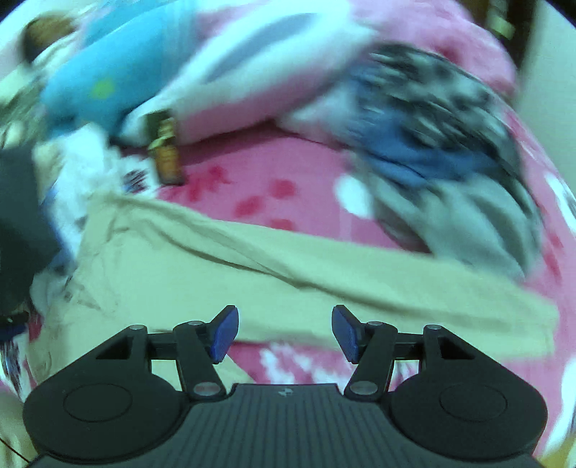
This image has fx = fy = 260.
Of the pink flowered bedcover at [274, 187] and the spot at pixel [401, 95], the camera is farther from the pink flowered bedcover at [274, 187].
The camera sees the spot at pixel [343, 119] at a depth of 45.1 cm.
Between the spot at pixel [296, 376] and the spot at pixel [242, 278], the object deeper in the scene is the spot at pixel [242, 278].
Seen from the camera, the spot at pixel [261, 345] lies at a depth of 31.3 cm.
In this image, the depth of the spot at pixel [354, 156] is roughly 45.1 cm.
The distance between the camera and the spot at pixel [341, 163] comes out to 48.0 cm.
